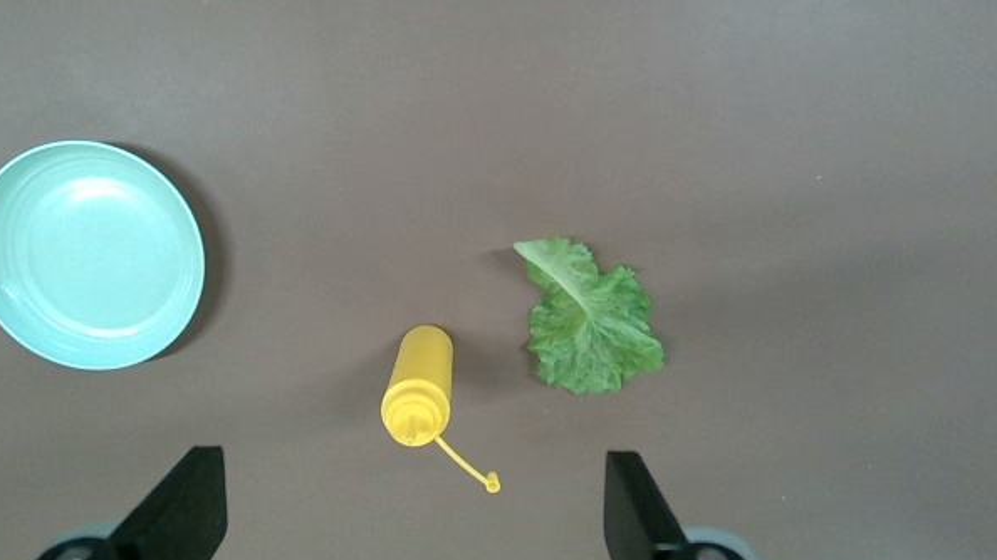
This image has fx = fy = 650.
### Which lateral direction should the end effector move to line up with the green lettuce leaf? Return JSON.
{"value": "right"}

### If the green lettuce leaf were picked up and set down at the yellow squeeze bottle, which way would it have moved across the image: left or right? Return JSON.
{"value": "left"}

